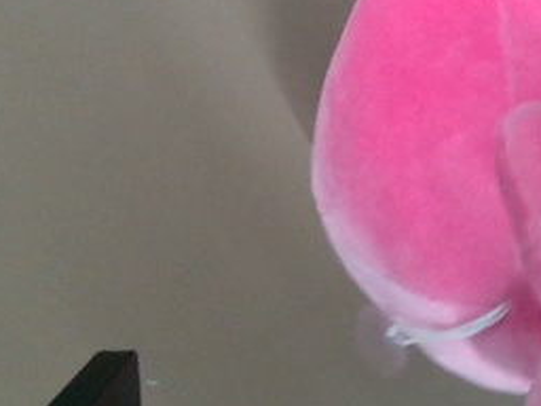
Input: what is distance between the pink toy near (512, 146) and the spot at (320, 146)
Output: 102 mm
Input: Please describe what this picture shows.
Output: The picture shows part of a soft, plush pink object with a whitish cord or loop and a clear disc near its lower edge, against a plain greyish-brown surface, with a dark object at the bottom left edge.
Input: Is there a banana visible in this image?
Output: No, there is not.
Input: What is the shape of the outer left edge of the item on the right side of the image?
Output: Its outer left edge is smoothly curved and rounded.
